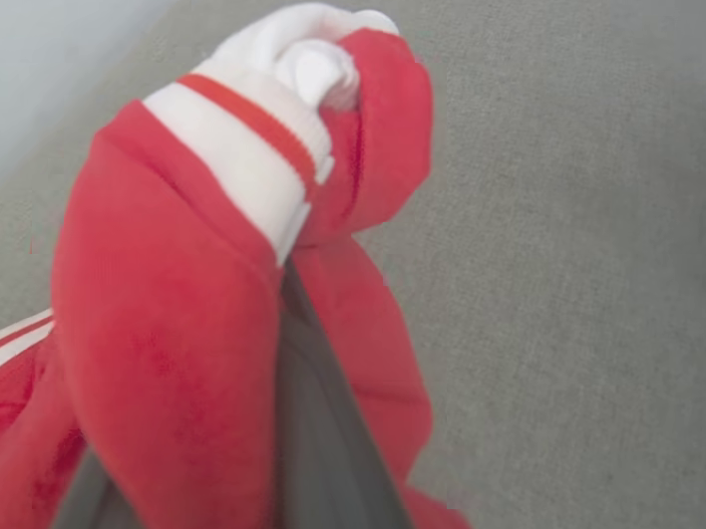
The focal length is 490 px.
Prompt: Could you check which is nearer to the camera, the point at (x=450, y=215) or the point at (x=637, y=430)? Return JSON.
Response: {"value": "point at (x=637, y=430)"}

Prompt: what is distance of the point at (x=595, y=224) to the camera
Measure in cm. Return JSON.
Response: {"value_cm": 28.2}

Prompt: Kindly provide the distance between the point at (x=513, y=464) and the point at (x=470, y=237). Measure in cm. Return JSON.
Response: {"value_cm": 10.7}

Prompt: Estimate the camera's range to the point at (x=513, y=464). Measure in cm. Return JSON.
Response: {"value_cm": 21.5}

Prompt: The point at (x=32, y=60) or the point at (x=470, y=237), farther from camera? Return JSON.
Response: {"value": "point at (x=32, y=60)"}

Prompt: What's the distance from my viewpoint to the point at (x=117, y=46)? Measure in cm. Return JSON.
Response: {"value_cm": 48.0}

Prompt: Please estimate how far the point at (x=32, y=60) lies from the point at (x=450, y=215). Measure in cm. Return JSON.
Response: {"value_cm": 40.8}

